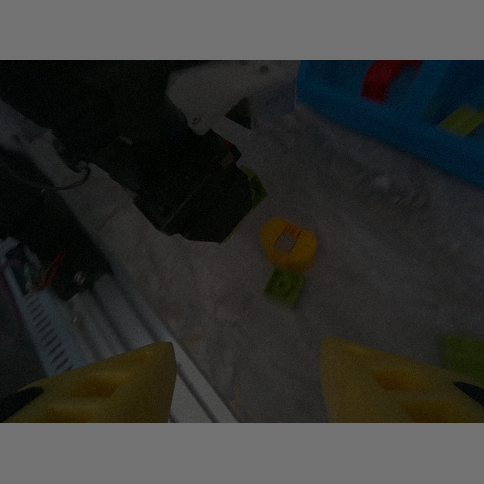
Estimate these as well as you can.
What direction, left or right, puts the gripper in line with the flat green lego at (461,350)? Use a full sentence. With respect to the fingers, the flat green lego at (461,350) is located on the right.
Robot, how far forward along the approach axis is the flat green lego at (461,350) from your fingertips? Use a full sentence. Moving straight along its axis, the tool tip reaches the level of the flat green lego at (461,350) after 10.6 centimetres.
